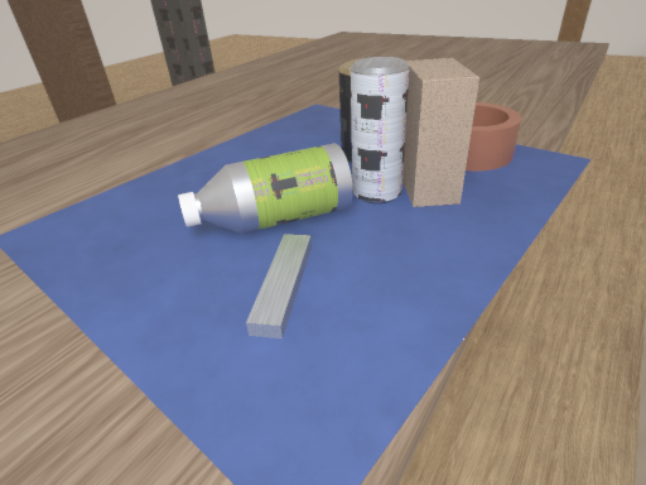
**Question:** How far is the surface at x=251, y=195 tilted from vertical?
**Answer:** 29°

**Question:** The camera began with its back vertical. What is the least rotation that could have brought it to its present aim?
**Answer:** 35°

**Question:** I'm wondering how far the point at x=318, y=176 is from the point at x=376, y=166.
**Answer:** 0.064 meters

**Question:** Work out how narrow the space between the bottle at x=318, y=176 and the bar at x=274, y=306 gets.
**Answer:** 0.018 meters

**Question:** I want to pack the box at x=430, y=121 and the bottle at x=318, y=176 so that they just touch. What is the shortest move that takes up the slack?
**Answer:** 0.064 meters

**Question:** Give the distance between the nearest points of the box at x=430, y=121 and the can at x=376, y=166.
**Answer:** 0.005 meters

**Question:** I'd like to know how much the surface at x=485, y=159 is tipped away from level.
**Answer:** 90°

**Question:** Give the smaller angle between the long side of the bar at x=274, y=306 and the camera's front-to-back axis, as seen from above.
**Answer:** 12°

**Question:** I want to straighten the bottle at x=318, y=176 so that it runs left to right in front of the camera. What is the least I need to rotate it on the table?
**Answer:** 21°

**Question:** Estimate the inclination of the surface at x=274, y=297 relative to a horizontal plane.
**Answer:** 0°

